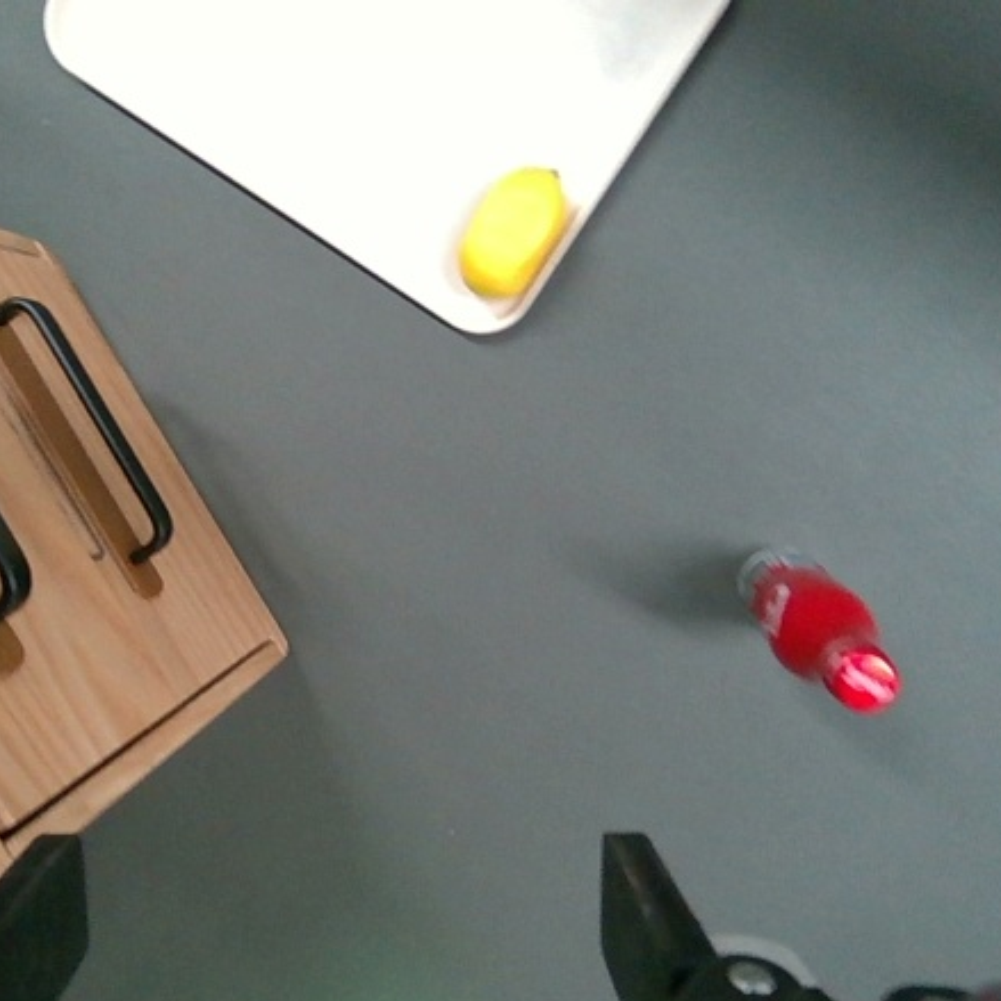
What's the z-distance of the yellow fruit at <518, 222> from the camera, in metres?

0.510 m

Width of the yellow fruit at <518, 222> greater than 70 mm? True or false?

False

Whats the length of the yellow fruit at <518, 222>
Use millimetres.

79 mm

